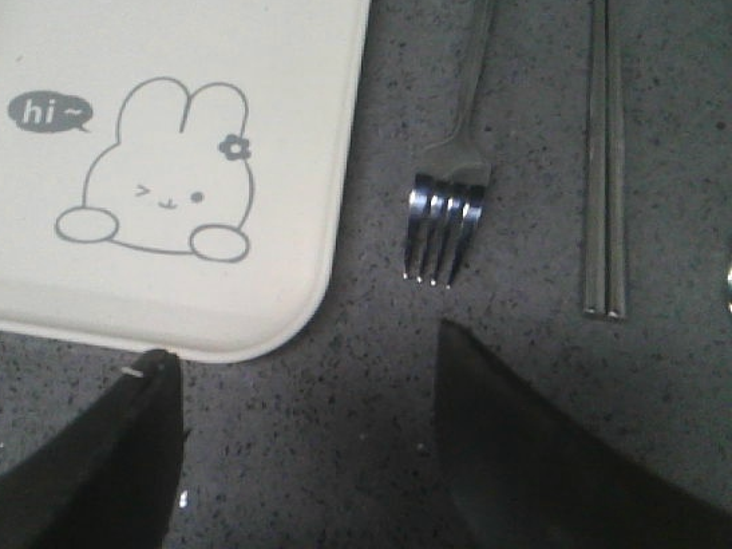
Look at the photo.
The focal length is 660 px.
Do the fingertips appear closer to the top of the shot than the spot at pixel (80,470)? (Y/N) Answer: Y.
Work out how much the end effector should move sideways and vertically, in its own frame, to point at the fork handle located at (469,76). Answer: 6.0 cm right, then 3.1 cm up.
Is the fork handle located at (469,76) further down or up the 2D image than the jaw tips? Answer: Up.
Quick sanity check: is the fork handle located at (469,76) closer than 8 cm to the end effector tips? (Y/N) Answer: N.
